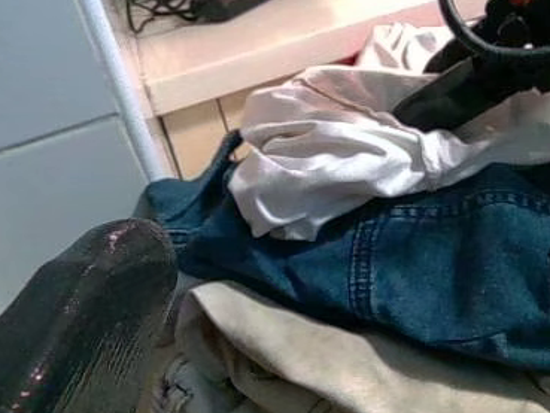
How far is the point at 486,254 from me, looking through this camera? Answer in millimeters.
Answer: 251 mm
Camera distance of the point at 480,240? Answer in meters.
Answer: 0.256 m
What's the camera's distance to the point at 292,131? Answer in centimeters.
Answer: 32.0 cm
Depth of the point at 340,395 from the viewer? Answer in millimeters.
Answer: 264 mm
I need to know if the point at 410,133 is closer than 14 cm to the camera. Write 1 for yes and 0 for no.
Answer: 0
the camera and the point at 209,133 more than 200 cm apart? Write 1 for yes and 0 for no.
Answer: 0
